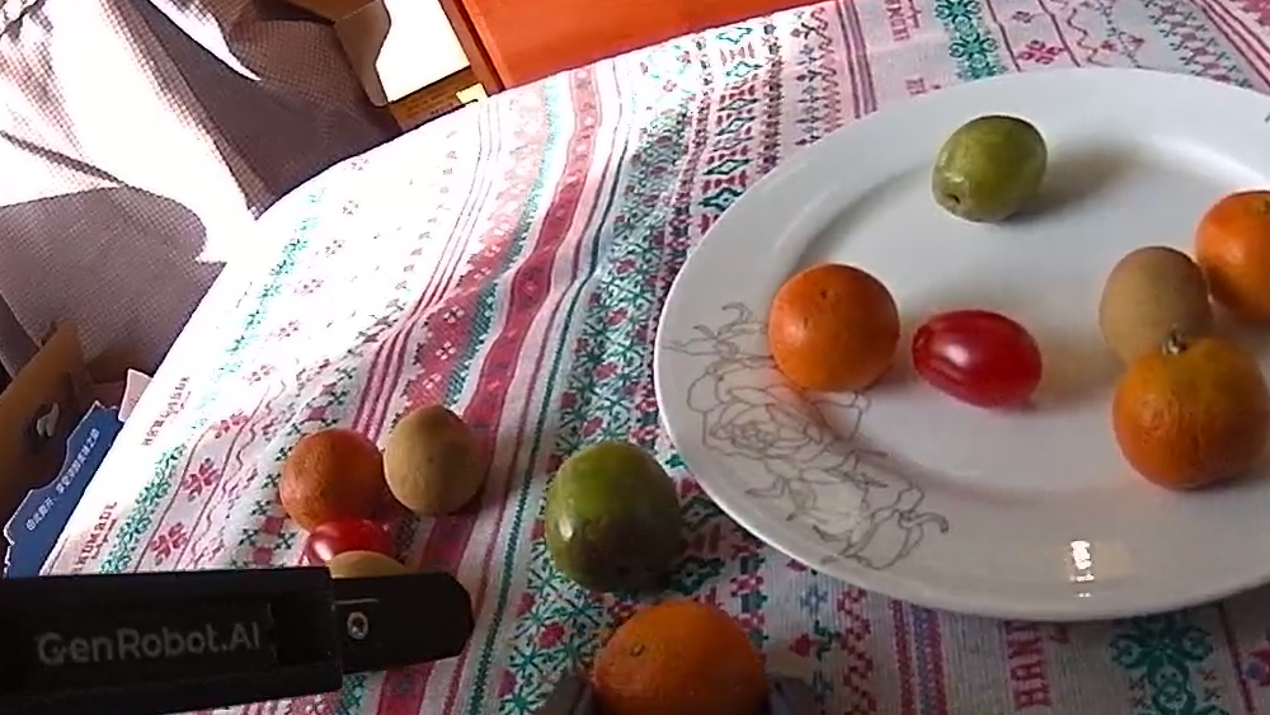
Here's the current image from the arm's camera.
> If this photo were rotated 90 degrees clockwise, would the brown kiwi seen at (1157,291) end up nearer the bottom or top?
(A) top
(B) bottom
B
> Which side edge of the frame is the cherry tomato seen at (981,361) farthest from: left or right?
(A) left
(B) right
A
